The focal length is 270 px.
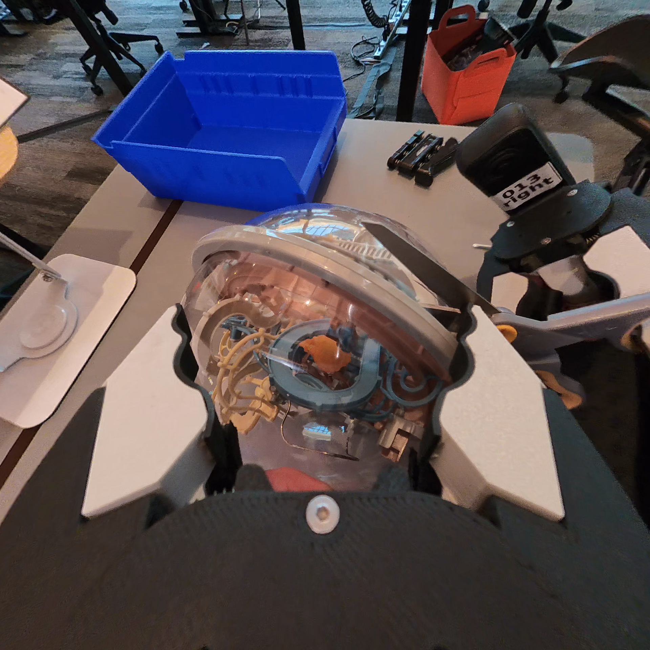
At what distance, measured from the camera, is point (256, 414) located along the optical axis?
0.144 m

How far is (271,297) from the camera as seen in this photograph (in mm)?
129

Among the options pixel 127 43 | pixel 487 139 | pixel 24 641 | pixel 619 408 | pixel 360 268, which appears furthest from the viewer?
pixel 127 43

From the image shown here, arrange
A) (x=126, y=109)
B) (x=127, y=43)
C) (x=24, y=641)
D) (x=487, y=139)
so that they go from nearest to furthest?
(x=24, y=641)
(x=487, y=139)
(x=126, y=109)
(x=127, y=43)

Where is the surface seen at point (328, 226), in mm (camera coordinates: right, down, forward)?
(2, -52, 143)

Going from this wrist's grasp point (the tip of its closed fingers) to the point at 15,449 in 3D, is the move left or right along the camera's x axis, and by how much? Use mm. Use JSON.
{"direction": "left", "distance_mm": 360}

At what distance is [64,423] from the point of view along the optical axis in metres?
0.320

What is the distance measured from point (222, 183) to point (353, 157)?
210 millimetres

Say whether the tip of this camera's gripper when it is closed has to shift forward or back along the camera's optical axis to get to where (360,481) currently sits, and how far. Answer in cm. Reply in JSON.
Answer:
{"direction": "forward", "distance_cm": 3.2}

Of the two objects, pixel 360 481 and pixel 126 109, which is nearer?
pixel 360 481

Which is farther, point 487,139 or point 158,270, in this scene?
point 158,270

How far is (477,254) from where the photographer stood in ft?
1.131

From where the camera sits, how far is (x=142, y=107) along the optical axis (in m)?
0.413

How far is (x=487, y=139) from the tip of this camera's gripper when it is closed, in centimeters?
14.9

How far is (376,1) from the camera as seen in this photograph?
2042 millimetres

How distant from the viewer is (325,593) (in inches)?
1.59

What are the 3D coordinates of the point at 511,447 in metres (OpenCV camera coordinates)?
(0.044, 0.029, 0.064)

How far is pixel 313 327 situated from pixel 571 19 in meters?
3.021

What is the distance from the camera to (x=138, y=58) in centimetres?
225.2

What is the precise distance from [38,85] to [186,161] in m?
3.475

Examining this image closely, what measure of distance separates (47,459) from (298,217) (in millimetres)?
136

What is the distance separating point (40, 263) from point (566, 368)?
2.038 feet

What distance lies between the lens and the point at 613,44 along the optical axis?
1.065 feet

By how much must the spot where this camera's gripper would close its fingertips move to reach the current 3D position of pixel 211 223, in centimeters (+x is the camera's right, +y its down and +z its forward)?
(-17.4, -13.9, 26.6)

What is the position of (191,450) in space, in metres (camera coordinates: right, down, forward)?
(-0.031, 0.029, 0.064)

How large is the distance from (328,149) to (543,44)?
6.547ft

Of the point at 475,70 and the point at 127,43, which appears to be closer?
the point at 475,70
